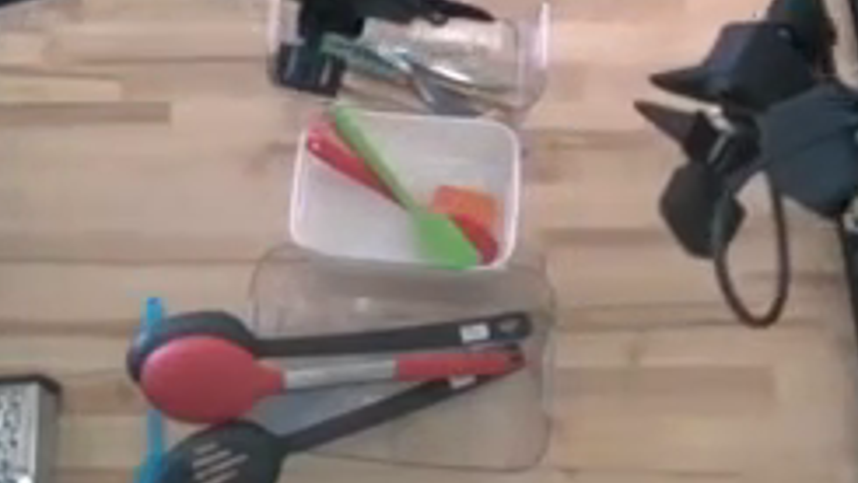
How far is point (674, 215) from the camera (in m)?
0.687
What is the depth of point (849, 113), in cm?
58.2
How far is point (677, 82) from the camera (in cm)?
77.3
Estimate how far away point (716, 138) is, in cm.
72.1
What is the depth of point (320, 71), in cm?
85.1
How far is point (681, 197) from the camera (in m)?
0.686
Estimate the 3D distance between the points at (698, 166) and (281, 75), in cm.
32.5
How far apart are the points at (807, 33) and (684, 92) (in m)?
0.094
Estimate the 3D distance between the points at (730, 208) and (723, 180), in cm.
2.3
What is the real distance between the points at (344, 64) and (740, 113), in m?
0.316
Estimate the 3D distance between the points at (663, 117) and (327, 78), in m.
0.251
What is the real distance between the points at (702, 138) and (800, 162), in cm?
12.8
